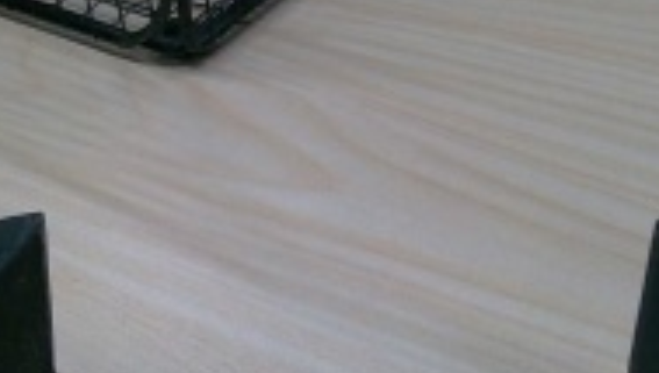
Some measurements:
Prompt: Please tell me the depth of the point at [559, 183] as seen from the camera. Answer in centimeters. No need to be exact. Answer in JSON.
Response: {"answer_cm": 19}

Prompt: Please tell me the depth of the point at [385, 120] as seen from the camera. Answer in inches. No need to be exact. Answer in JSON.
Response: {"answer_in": 8}

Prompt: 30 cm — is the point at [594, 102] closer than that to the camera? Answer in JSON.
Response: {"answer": true}

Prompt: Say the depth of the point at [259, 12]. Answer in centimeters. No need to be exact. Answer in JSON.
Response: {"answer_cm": 25}

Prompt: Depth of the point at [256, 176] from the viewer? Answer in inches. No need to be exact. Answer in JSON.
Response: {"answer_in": 8}

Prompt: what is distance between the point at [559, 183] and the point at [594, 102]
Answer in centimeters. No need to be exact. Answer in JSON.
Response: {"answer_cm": 4}

